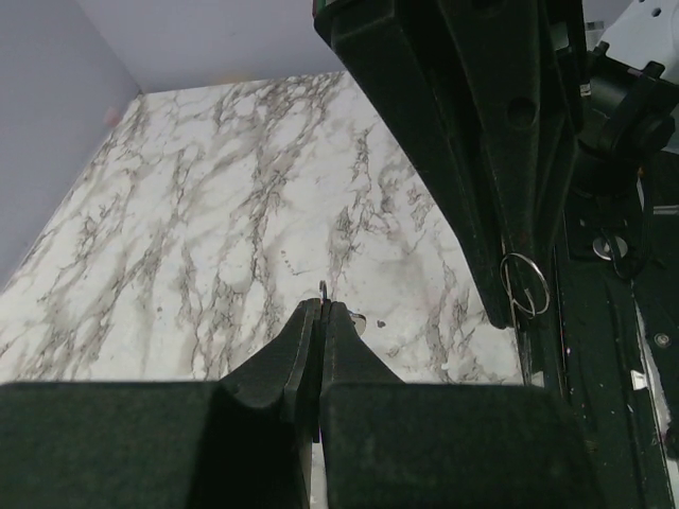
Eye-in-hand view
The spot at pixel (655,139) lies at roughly 0.34 metres from the camera.
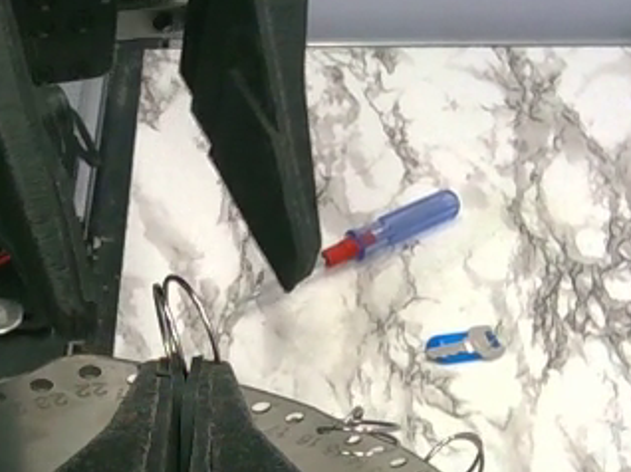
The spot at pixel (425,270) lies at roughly 0.58 metres from the camera.
